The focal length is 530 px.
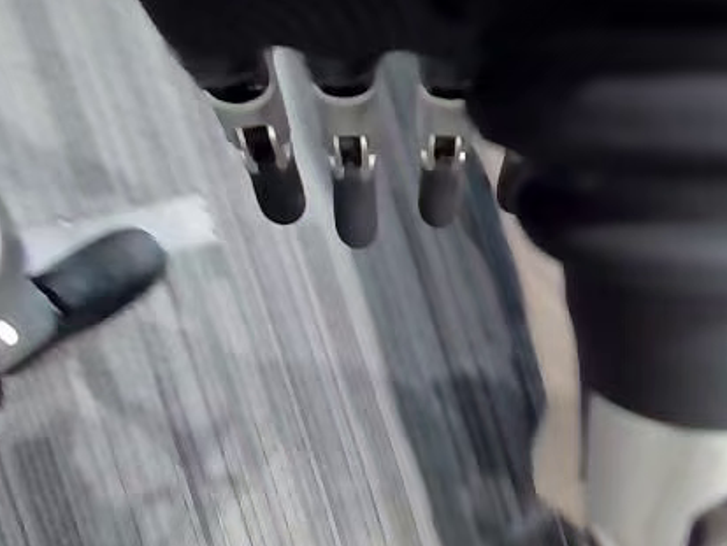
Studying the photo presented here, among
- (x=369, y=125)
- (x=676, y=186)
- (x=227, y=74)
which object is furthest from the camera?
(x=369, y=125)

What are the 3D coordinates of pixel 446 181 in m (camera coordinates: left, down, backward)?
(-0.026, -0.028, -0.166)

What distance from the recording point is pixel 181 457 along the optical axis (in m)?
0.572

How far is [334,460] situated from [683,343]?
0.613 m

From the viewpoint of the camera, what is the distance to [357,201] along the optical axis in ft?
0.589

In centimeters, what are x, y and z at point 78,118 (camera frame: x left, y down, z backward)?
(29.4, -15.9, -59.9)

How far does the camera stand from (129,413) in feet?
1.835

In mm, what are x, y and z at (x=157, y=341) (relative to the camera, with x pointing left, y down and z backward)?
(216, 74, -581)

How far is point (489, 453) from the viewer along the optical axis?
632mm

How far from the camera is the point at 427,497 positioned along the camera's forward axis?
631mm

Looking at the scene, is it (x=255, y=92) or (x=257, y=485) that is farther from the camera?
(x=257, y=485)

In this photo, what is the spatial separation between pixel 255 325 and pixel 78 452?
0.693 ft

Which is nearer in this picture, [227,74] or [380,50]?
[380,50]

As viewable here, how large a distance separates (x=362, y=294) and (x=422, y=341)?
0.298ft

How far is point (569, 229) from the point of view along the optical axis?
0.194 ft

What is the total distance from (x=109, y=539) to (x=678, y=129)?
0.631 meters

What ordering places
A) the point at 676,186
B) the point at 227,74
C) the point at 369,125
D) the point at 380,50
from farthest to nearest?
the point at 369,125 → the point at 227,74 → the point at 380,50 → the point at 676,186

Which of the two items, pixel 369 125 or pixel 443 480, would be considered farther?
pixel 443 480

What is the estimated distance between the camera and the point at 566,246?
60mm

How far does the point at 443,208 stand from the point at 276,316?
47.6cm

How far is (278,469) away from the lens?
60.7cm

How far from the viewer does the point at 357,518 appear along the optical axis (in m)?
0.621

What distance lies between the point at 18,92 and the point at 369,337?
44.2cm
